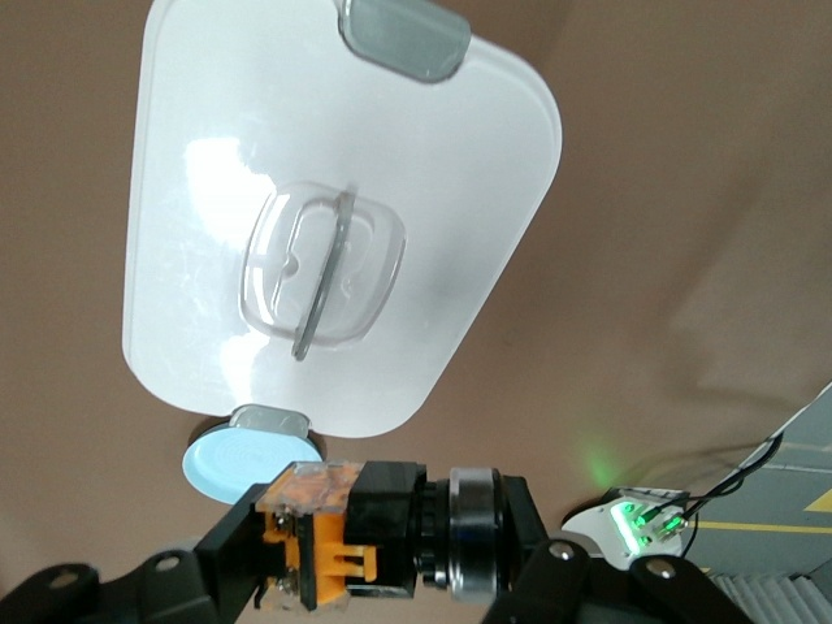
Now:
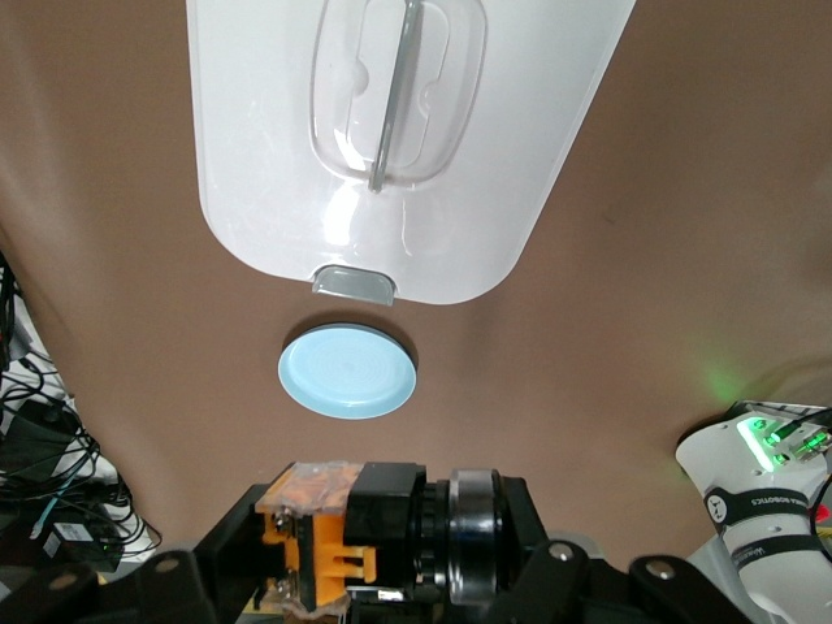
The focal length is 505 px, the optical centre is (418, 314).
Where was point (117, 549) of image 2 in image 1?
out of view
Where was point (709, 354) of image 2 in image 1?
[589, 449]
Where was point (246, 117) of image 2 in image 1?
[178, 286]
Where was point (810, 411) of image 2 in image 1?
[669, 495]
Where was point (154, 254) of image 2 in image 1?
[56, 351]
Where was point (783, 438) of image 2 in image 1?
[647, 521]
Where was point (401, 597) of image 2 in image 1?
moved
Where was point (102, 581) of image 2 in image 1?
on the gripper
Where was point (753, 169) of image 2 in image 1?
[624, 310]
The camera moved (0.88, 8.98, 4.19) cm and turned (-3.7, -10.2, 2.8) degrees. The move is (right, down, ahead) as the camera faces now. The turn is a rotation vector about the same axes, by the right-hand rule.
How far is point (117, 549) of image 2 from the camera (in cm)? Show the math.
Same point in image 1: out of view, so can't triangulate
Depth ≈ 108.6 cm
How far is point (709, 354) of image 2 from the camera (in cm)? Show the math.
Same point in image 1: (589, 449)
Lens distortion: small
Without the rotation = (589, 449) rotated by (3.7, 10.2, -2.8) degrees = (700, 413)
Shift in y = 413 − 354 = 59 px
Pixels from centre = 413 − 314 = 99 px
Depth = (focal length × move down − pixels from centre × move ahead) / shift = (505 × 8.98 − 99 × 4.19) / 59 = (4534.9 − 414.81) / 59 = 4120.09 / 59 = 69.8 cm
